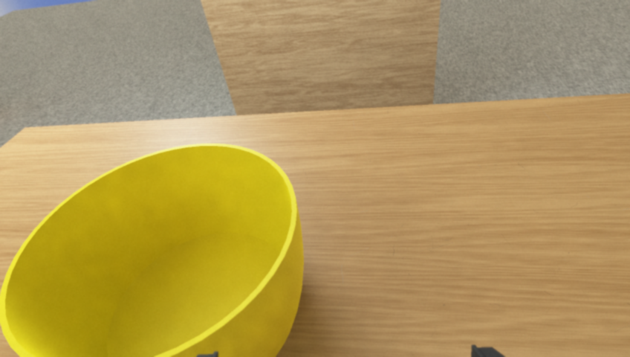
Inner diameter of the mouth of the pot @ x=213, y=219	142 mm
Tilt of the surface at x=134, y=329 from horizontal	0°
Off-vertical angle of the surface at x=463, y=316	90°
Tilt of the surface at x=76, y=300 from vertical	11°
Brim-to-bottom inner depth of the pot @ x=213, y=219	73 mm
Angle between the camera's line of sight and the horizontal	40°
